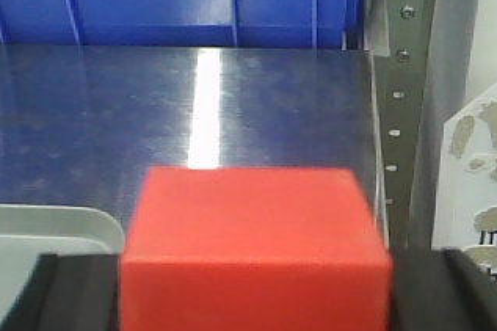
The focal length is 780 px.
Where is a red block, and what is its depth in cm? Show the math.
Position in the image: (257, 269)
Edges: (121, 324), (386, 329)
Size in pixels = sqrt((386 - 121)**2 + (329 - 324)**2) = 265 px
Actual size ~ 3.4 cm
Depth = focal length * actual size / size in pixels = 780 * 3.4 / 265 = 10.0 cm
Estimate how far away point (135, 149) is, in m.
0.528
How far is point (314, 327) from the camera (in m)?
0.096
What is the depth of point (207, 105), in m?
0.566
